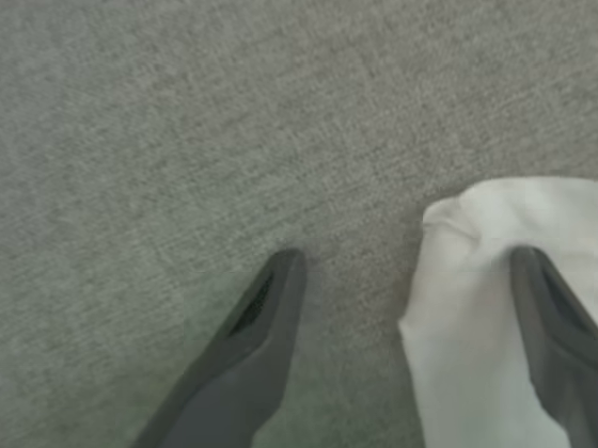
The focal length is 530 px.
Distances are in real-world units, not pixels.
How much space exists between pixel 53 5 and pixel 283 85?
0.044m

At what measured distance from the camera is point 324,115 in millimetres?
89

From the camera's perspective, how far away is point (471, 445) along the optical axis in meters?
0.087

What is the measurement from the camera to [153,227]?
95 mm

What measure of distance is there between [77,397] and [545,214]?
0.289 feet

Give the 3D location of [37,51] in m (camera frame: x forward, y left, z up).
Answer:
(0.100, 0.046, 0.031)

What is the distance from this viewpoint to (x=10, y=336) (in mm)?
101

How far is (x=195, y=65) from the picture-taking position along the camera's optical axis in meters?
0.094

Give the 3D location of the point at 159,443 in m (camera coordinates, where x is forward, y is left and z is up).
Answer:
(0.068, 0.017, -0.027)

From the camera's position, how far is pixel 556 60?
8.2cm

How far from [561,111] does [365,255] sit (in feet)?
0.135

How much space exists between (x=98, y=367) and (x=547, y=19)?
0.323 feet

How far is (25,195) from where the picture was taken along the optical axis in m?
0.100

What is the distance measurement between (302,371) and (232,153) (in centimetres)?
4.0

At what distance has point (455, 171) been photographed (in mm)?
85

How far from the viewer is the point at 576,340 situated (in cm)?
7.1

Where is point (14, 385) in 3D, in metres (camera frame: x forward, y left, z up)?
(0.101, 0.050, -0.029)

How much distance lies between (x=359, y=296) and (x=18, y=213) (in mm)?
62
